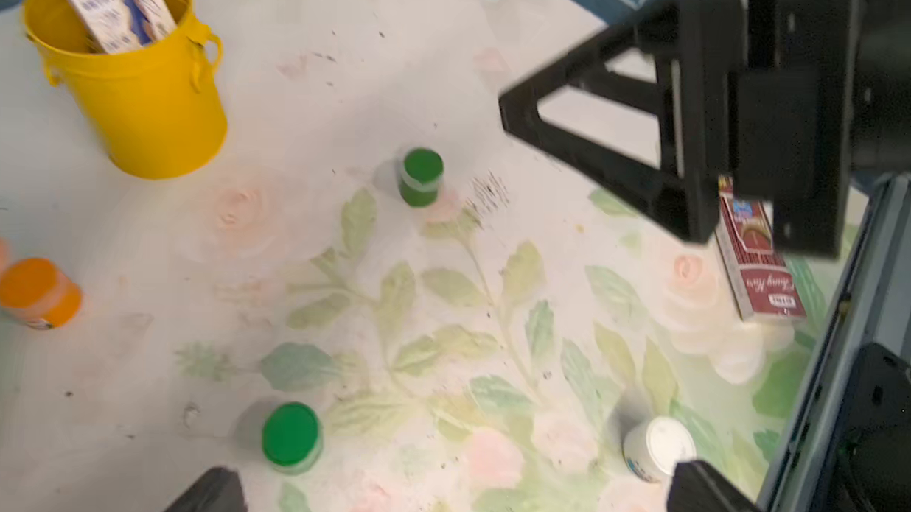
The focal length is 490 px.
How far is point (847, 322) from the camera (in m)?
0.414
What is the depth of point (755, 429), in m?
0.358
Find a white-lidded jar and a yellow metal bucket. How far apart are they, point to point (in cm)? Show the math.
White-lidded jar: at (657, 446), depth ≈ 31.2 cm
Yellow metal bucket: at (146, 96), depth ≈ 32.6 cm
Difference in the image plane ≈ 39.1 cm
Depth difference = 32.6 − 31.2 = 1.4 cm
Total distance = √(difference in the image plane² + depth difference²) = √(39.1² + 1.4²) = 39.1 cm
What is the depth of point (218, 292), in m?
0.350
